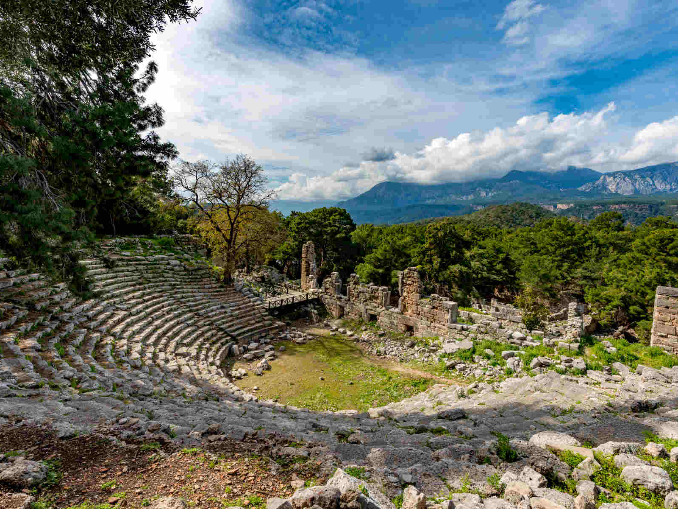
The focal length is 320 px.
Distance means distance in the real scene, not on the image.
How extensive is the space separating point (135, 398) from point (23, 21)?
805 cm

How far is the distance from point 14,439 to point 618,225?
45.3 meters

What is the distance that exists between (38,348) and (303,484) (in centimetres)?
748

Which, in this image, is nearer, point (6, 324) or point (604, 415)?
point (604, 415)

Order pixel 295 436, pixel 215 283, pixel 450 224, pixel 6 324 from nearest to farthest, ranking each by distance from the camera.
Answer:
pixel 295 436
pixel 6 324
pixel 215 283
pixel 450 224

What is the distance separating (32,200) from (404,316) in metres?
15.3

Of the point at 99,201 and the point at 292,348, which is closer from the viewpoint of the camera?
the point at 99,201

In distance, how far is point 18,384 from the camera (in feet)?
18.4

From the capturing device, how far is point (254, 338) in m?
16.0

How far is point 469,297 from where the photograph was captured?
28.8m

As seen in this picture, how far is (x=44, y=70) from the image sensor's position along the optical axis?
7.37m

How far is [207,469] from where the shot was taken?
3.59 metres

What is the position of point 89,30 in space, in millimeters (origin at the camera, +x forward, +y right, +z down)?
(7487, -5779, -5172)

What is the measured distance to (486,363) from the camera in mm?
11769

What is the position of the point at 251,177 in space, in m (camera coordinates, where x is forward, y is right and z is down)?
(18.32, -4.93, -4.36)

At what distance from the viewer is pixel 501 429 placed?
235 inches

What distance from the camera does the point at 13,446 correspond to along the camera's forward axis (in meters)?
3.60

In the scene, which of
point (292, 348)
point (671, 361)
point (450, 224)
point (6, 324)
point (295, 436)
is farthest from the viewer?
point (450, 224)

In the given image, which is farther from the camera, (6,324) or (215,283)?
(215,283)

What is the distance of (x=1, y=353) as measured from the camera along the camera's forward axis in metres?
6.62

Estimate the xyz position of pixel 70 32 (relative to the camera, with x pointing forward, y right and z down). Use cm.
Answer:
(735, -611, -505)

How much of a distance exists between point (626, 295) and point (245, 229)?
910 inches

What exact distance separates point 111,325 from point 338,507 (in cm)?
1136
